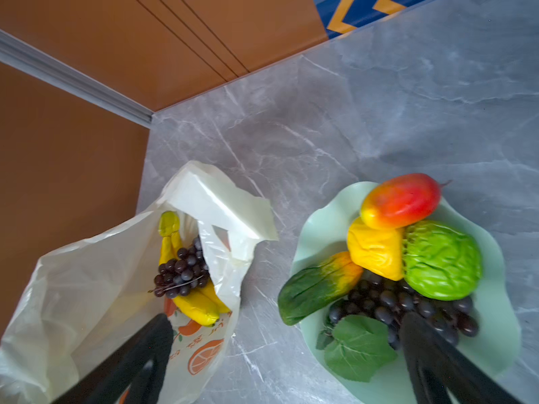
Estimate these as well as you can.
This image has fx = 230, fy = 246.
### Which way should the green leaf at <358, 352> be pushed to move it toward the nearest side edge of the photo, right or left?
Right

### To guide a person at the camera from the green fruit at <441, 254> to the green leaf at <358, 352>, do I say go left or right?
Left

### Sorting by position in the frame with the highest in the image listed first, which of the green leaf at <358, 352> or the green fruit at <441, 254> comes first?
The green fruit

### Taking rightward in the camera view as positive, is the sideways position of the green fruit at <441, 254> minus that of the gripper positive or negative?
Positive

